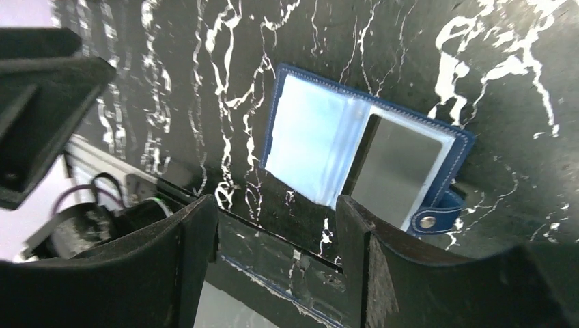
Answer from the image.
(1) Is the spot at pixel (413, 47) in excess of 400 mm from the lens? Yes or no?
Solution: no
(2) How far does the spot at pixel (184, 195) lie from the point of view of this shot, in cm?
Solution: 39.3 cm
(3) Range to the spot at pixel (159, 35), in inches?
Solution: 13.1 in
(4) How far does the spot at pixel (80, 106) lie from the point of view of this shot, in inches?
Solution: 6.2 in
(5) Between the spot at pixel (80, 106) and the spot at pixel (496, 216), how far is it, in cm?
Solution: 26.1 cm
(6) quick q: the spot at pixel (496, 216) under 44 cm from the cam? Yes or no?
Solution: yes
